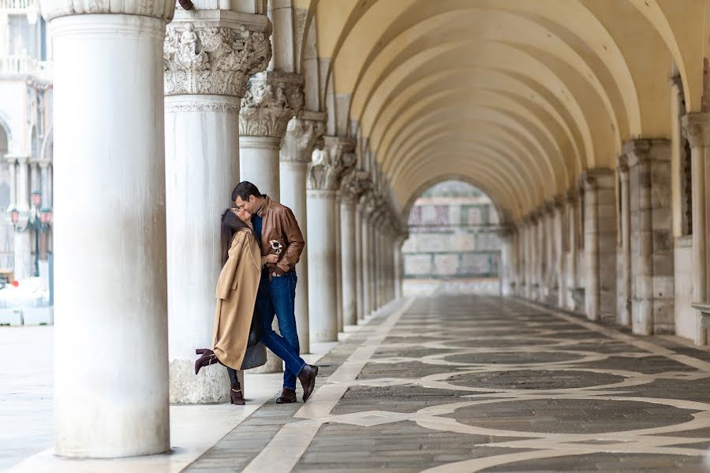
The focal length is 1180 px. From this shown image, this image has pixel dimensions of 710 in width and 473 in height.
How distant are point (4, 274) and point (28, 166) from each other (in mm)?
3862

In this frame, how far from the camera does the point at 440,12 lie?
24.3 m

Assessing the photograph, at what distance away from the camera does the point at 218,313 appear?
9.70 m

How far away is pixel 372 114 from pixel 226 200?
66.0ft

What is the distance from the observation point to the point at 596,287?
28.3m

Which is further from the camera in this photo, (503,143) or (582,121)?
(503,143)

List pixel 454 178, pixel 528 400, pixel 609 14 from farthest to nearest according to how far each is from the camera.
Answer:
pixel 454 178, pixel 609 14, pixel 528 400

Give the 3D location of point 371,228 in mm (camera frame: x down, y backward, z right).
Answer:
(-292, -41562, 599)

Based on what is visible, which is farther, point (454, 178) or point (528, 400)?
point (454, 178)

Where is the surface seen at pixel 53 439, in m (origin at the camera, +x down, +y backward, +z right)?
(1.40, -8.09, -2.07)

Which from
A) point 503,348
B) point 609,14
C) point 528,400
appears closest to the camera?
point 528,400

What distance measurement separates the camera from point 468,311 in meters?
34.7

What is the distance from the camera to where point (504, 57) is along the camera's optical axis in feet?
99.1

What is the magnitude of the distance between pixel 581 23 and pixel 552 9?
1.01 metres

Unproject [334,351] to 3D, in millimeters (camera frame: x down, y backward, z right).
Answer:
(1732, -17766, -304)

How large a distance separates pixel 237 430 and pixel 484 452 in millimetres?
2134

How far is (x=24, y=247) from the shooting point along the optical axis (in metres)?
39.6

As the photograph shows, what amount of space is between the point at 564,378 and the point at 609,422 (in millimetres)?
3634

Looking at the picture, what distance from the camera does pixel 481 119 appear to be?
4194 cm

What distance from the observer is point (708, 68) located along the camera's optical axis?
59.1 feet

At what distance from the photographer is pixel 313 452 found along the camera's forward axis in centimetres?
722

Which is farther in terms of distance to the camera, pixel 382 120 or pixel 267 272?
pixel 382 120

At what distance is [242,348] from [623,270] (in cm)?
1561
